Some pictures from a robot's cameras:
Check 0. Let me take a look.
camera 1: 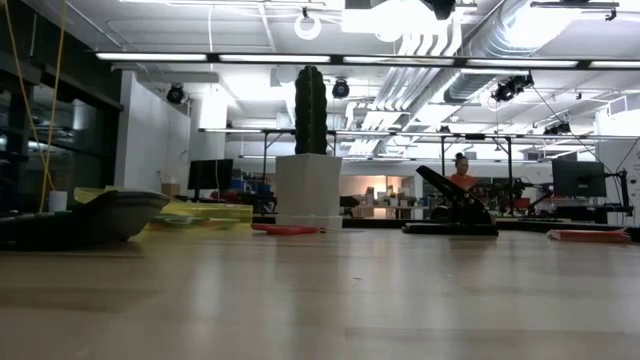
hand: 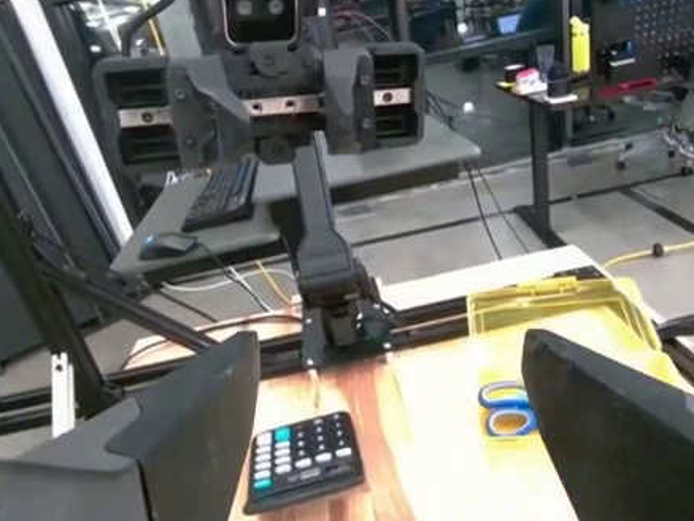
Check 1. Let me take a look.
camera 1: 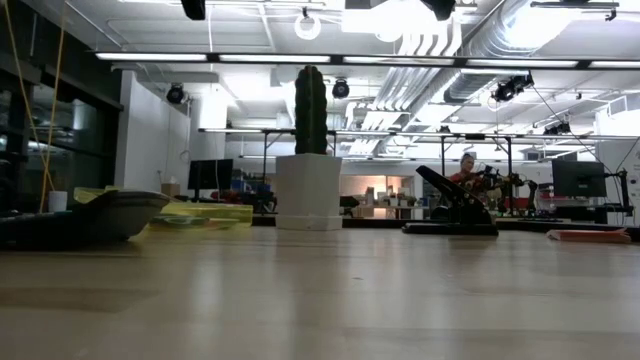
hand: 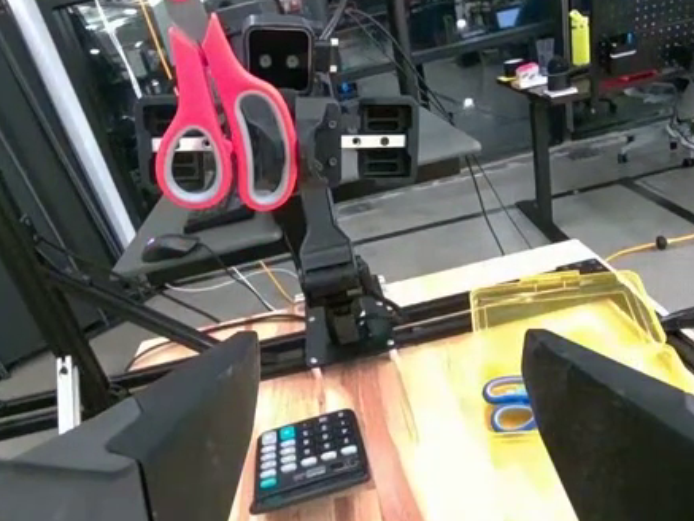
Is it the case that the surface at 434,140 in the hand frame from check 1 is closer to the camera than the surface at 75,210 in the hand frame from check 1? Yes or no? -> Yes
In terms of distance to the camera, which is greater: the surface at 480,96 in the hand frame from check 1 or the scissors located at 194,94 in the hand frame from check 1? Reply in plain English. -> For the surface at 480,96 in the hand frame from check 1 versus the scissors located at 194,94 in the hand frame from check 1, the deeper object is the surface at 480,96 in the hand frame from check 1.
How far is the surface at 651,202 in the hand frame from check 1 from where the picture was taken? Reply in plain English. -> The surface at 651,202 in the hand frame from check 1 sits 2.80 m from the camera.
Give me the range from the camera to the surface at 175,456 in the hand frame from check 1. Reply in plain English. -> From the lens, the surface at 175,456 in the hand frame from check 1 is about 0.07 m away.
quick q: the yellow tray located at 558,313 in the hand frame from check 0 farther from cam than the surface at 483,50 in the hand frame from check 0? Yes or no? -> No
